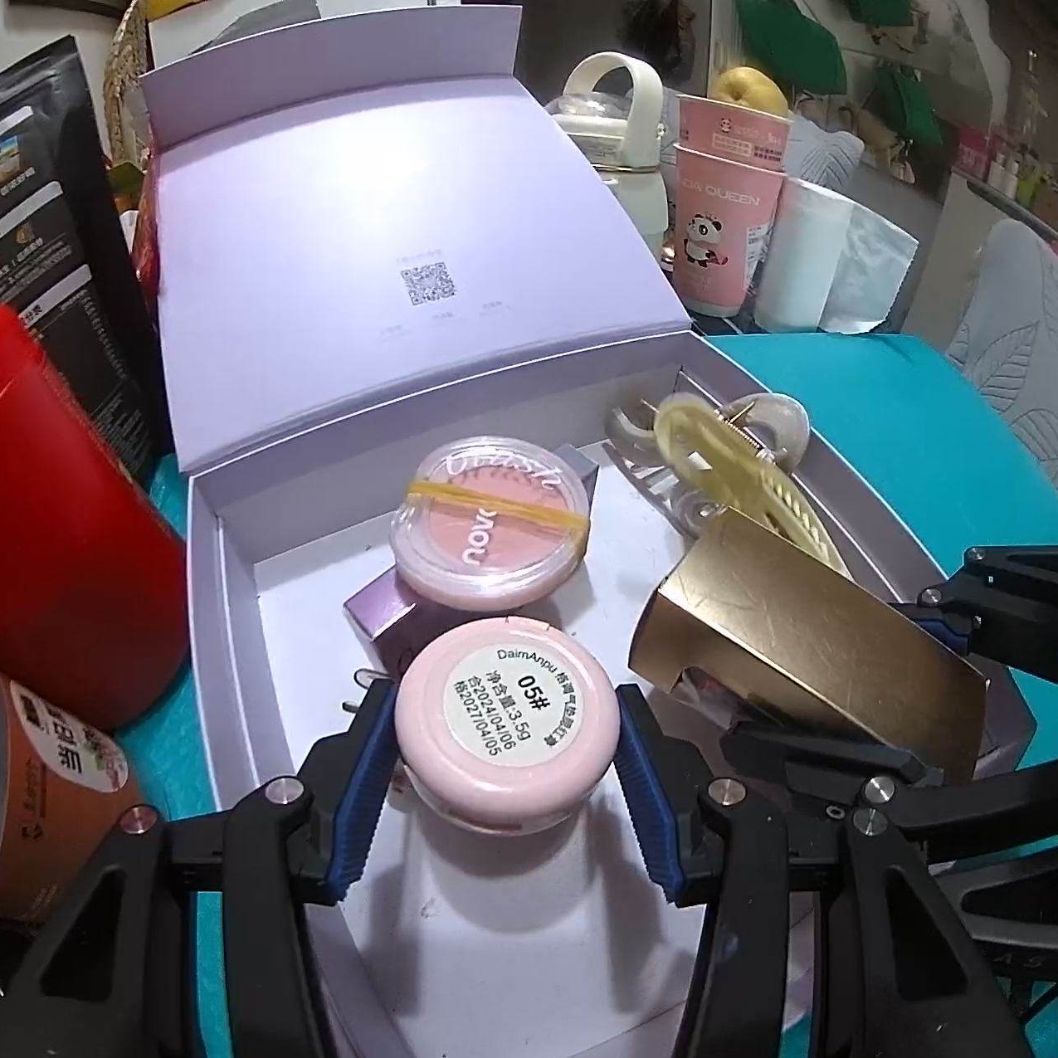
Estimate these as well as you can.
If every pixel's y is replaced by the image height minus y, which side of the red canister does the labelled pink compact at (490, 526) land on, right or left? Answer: right
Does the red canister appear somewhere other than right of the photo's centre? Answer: yes
